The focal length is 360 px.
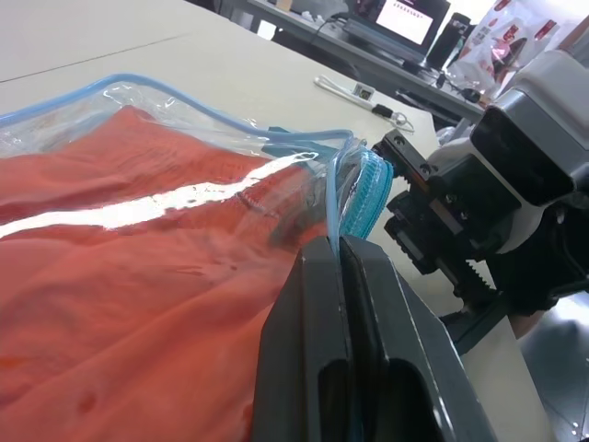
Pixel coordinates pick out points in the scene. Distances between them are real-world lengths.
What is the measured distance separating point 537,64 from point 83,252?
0.180 metres

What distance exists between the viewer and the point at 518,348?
24.7cm

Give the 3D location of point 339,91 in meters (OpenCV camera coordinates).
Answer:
(0.070, -0.205, 0.564)

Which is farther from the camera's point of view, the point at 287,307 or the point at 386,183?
the point at 386,183

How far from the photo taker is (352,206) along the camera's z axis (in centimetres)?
11.8

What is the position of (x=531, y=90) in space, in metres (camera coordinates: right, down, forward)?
(0.083, -0.047, 0.126)

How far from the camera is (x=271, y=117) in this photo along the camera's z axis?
374 mm

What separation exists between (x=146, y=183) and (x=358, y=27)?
111.0cm

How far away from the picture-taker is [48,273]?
0.422 ft

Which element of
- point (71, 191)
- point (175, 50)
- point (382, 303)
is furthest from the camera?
point (175, 50)

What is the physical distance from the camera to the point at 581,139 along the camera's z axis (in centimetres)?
11.6

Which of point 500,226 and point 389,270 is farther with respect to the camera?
point 500,226

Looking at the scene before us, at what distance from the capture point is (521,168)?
0.137 meters

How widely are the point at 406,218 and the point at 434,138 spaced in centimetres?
44.8

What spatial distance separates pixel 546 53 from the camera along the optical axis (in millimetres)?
128

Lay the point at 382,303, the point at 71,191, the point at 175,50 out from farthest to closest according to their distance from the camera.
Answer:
1. the point at 175,50
2. the point at 71,191
3. the point at 382,303

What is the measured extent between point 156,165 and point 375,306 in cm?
16.5

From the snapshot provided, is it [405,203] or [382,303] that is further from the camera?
[405,203]

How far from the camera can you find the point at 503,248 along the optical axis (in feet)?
0.537

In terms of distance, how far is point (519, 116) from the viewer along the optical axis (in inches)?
4.88

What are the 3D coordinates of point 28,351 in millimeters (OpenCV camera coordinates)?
(-90, 44, 122)

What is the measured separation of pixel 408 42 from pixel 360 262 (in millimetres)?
1264

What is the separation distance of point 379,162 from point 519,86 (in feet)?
0.192
